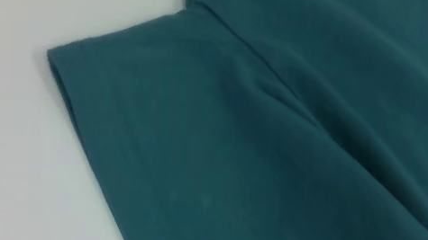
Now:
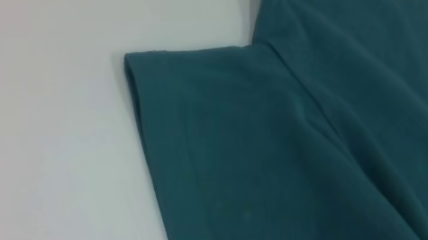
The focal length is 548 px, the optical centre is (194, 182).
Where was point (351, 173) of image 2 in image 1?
[308, 130]
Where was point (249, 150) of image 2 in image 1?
[197, 128]
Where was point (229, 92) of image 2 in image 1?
[167, 68]
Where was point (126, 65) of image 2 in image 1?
[50, 61]
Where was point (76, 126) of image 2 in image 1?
[6, 142]
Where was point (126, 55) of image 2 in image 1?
[48, 51]
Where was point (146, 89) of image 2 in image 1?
[76, 84]
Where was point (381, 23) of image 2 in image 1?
out of view
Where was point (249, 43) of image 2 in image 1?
[182, 9]
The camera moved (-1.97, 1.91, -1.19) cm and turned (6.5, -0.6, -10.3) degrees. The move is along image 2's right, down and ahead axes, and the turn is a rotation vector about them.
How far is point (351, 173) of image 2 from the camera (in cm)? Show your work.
Same point in image 1: (308, 130)
Lens distortion: small
With the camera's turn undone = (308, 130) rotated by (-6.5, 0.6, 10.3) degrees = (316, 214)
Shift in y = 214 − 173 = 41 px
Pixels from centre = 214 − 182 = 32 px
Depth = (focal length × move down − pixels from centre × move ahead) ÷ shift = (548 × 1.91 − 32 × (-1.19)) ÷ 41 = (1046.68 − (-38.08)) ÷ 41 = 1084.76 ÷ 41 = 26.5 cm
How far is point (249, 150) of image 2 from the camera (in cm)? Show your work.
Same point in image 1: (197, 128)
Lens distortion: small
With the camera's turn undone = (197, 128) rotated by (-6.5, 0.6, 10.3) degrees = (207, 192)
Shift in x = 207 − 249 = -42 px
Pixels from centre = 207 − 194 = 13 px
Depth = (focal length × move right − pixels from centre × move ahead) ÷ shift = (548 × (-1.97) − 13 × (-1.19)) ÷ (-42) = (-1079.56 − (-15.47)) ÷ (-42) = -1064.09 ÷ (-42) = 25.3 cm
